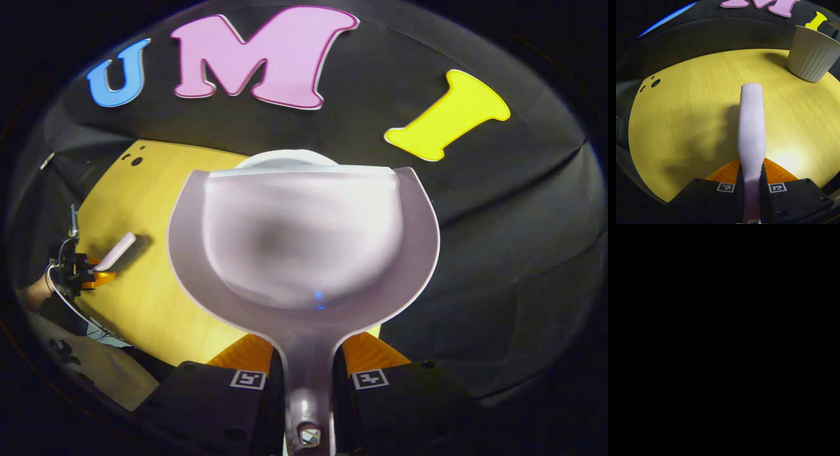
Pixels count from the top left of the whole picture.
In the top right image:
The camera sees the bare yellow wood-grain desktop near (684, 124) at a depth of 19.6 centimetres.
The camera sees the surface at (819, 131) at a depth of 15.0 centimetres.
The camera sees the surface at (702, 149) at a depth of 16.8 centimetres.
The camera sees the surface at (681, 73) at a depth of 28.3 centimetres.
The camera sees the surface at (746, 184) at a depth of 8.1 centimetres.
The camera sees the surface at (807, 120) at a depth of 16.9 centimetres.
